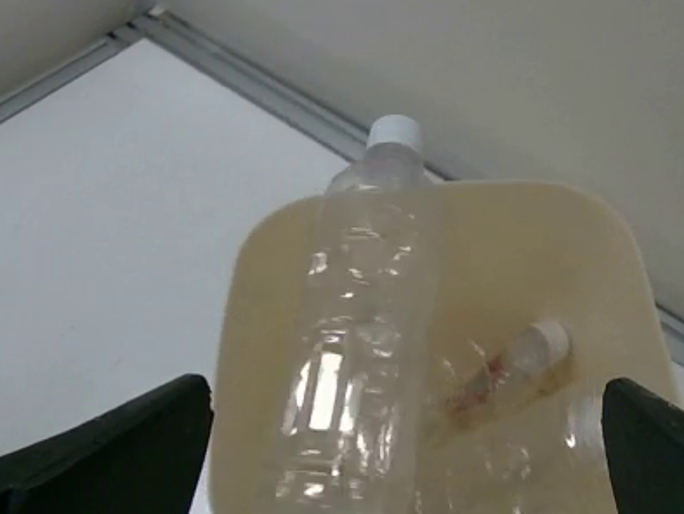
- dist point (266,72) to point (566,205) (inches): 23.1
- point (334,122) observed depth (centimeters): 80.3
